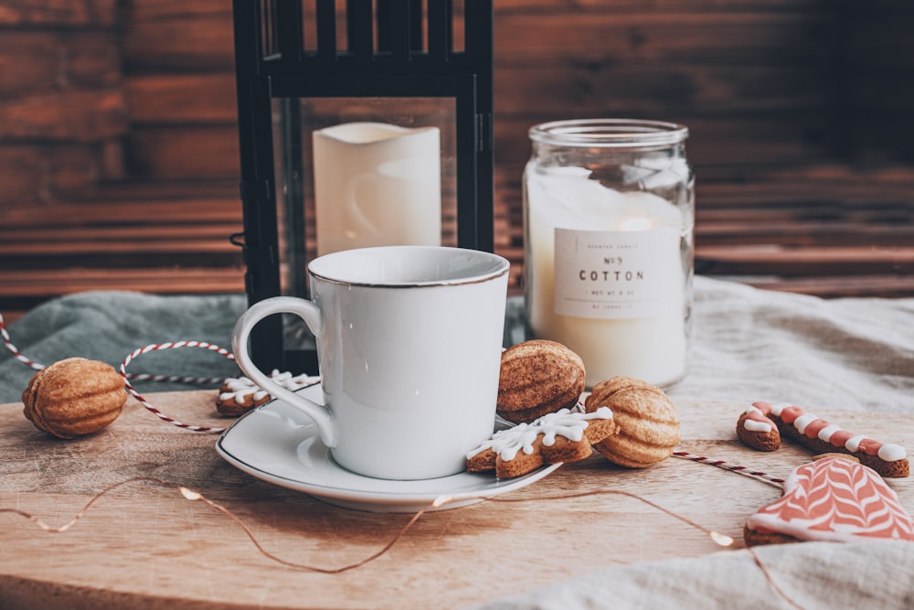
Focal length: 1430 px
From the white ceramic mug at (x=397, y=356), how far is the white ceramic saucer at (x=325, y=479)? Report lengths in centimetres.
Around 5.8 cm, point to point.
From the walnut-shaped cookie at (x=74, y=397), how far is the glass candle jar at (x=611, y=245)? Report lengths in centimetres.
Around 25.8 cm, point to point.
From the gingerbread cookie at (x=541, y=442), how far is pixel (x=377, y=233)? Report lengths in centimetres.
Around 20.5 cm, point to point.
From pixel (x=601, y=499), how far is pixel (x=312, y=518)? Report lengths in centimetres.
Around 11.5 cm, point to point.
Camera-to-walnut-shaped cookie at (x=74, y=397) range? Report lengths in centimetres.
Its depth is about 62.7 cm.
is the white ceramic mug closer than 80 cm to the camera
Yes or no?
yes
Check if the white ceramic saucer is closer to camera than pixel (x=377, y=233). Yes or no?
yes
